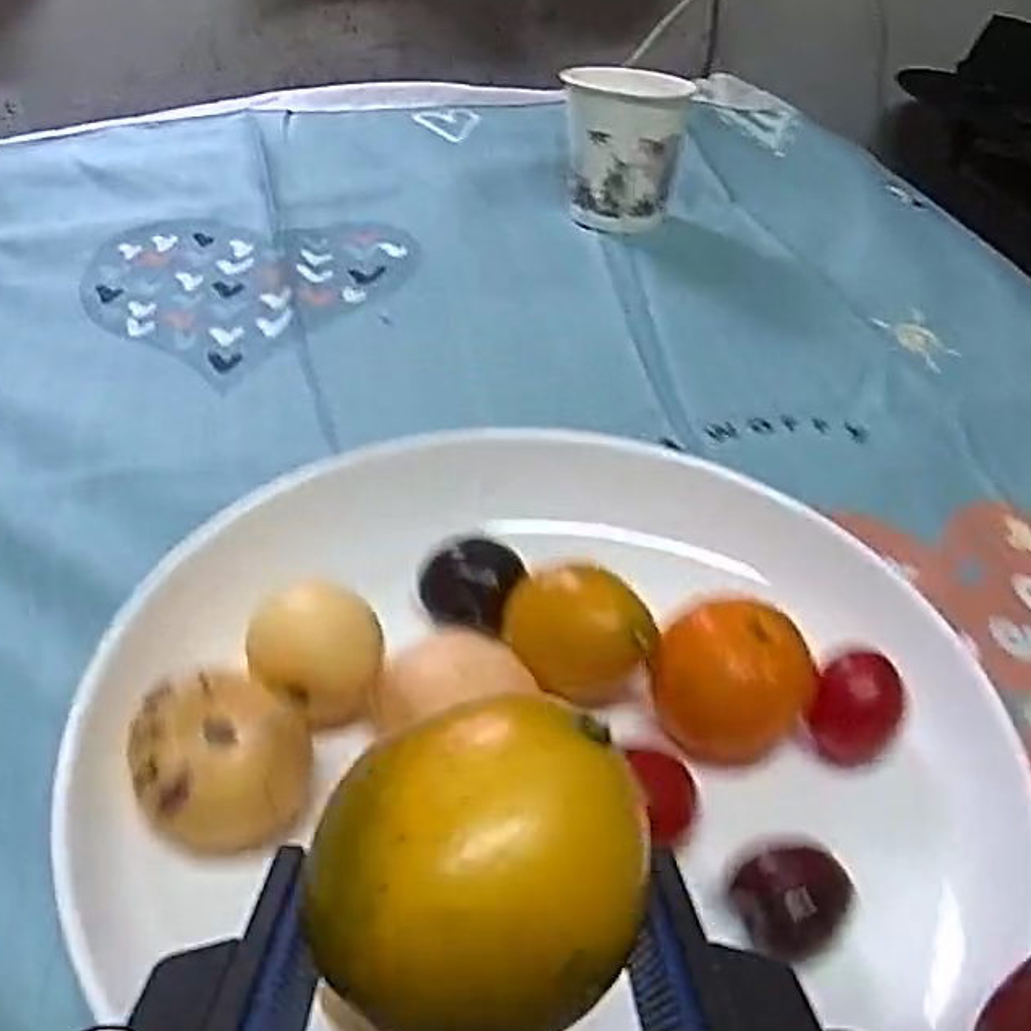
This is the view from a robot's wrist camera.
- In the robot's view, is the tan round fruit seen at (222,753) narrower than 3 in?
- yes
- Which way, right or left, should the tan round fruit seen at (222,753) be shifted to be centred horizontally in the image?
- right
